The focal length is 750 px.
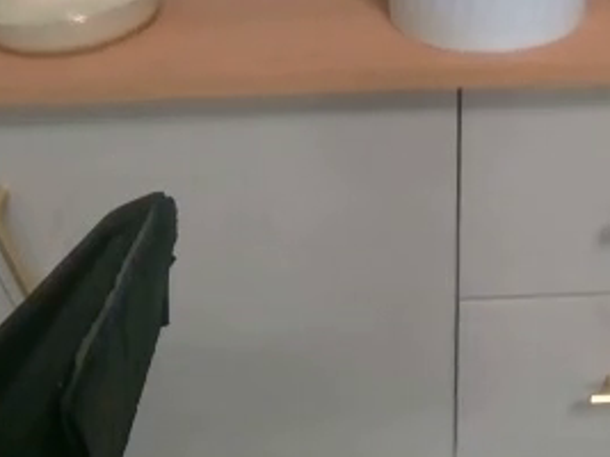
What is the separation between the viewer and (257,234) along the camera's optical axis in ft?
1.838

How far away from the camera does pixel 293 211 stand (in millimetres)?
542

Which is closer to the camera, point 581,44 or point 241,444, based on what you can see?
point 581,44

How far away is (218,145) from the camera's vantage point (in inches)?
20.12

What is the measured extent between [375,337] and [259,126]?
8.48 inches

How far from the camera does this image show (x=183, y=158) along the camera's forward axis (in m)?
0.521

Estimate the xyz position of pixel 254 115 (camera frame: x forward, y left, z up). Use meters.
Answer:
(0.493, 0.030, 0.072)

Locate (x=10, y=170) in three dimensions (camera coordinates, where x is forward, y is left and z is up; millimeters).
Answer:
(545, 197, 39)

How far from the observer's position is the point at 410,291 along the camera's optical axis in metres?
0.583

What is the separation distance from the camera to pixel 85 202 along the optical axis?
21.94 inches

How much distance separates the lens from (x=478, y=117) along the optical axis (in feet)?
1.574

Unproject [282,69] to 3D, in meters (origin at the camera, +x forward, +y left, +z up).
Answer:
(0.467, 0.012, 0.097)

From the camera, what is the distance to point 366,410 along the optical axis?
0.681 m

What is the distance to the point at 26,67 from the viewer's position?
504 millimetres

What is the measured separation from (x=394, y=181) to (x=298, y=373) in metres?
0.220

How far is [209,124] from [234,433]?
0.341m

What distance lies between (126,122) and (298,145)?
0.111 metres

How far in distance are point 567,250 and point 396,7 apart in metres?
0.218

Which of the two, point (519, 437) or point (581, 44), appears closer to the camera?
point (581, 44)

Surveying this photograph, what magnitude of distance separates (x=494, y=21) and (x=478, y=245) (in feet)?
0.569
